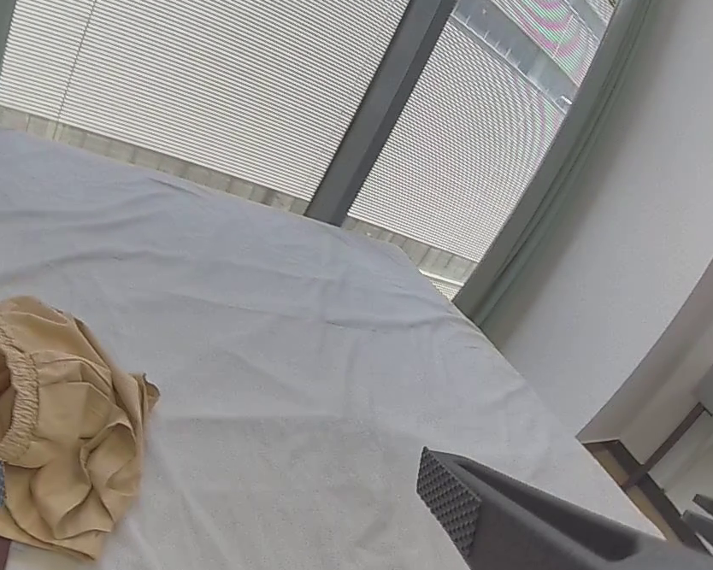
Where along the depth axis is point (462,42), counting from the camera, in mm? 1657 millimeters
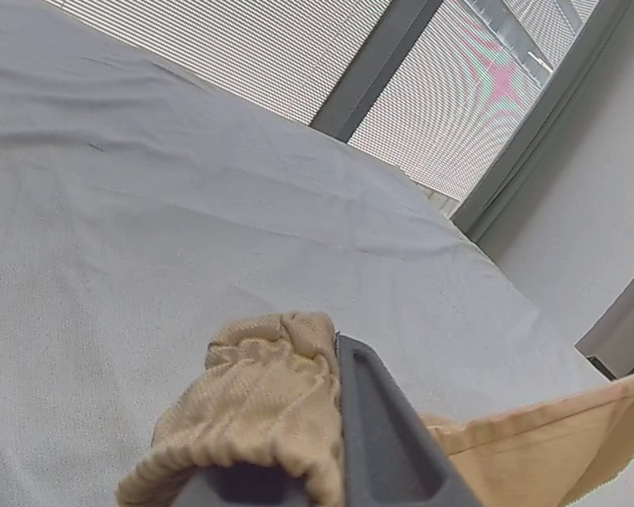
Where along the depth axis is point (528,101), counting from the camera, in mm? 1909 millimeters
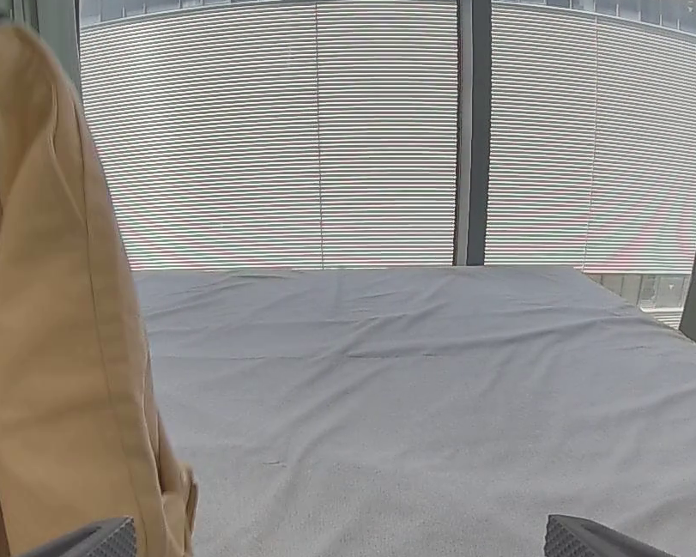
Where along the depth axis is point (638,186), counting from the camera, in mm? 1448 millimeters
